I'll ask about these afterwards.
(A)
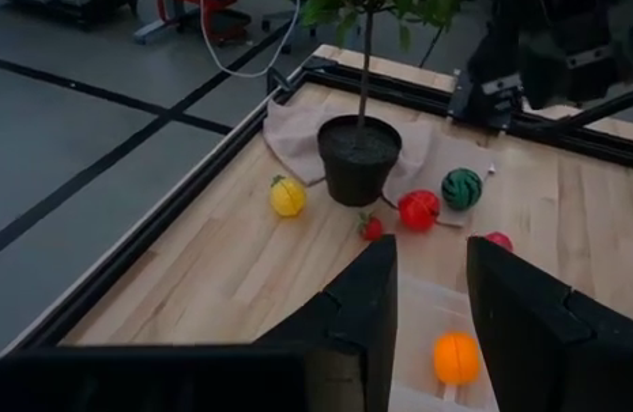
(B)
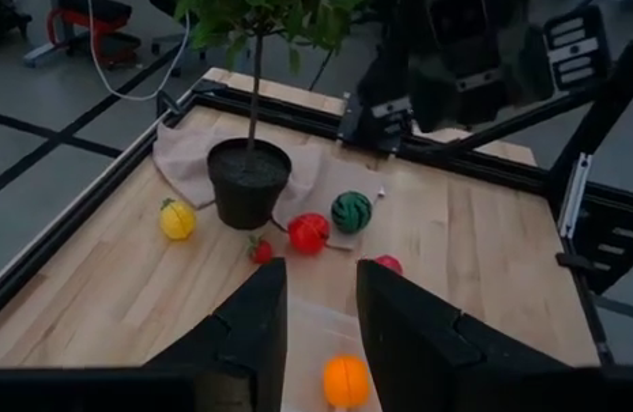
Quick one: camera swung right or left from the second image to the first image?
left

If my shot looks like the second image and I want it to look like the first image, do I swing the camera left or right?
left

